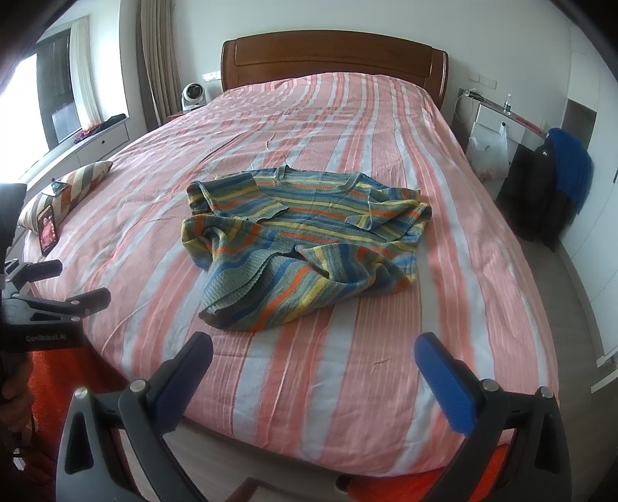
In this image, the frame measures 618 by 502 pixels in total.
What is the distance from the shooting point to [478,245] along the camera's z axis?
34.5 centimetres

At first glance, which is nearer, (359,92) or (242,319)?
(242,319)

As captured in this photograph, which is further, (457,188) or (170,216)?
(457,188)

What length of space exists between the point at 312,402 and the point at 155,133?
4.199 feet

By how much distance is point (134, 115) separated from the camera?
1.523m

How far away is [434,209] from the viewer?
1.357ft

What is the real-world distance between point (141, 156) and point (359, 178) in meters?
0.797

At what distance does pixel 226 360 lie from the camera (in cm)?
23.4

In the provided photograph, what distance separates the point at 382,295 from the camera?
0.286 meters

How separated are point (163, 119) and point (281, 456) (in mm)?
2775

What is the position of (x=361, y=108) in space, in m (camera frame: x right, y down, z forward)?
(0.277, -0.863, 1.085)

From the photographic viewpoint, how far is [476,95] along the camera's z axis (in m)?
1.121

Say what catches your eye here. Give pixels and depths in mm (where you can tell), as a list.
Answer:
- bed (348, 386): 218 mm
- headboard (334, 58)

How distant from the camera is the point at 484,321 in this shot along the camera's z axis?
0.252 metres

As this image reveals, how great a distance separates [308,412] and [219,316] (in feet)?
0.445

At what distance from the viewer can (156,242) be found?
34.6 cm

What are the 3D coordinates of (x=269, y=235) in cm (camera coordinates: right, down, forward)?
(-5.6, -4.0, 31.6)

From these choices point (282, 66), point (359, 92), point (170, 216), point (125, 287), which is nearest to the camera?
point (125, 287)
